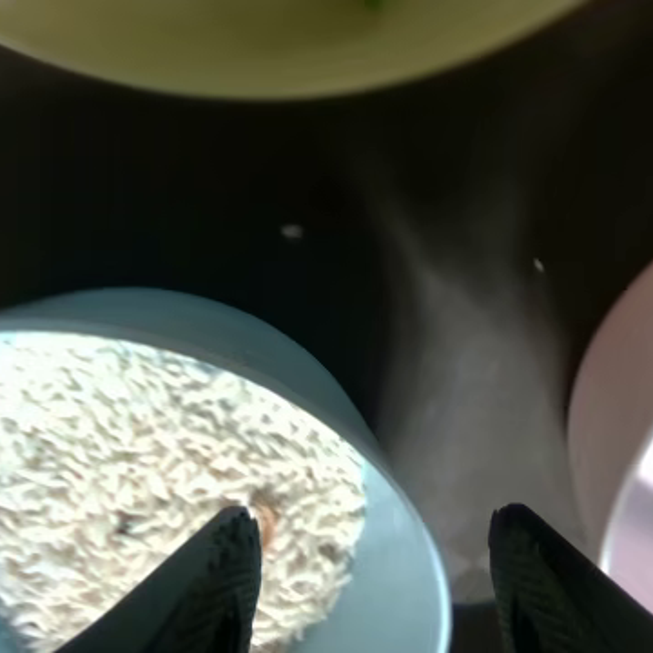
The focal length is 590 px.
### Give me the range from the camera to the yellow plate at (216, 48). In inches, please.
3.8 in.

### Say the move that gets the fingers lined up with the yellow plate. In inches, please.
Left by 0.9 in / up by 2.8 in.

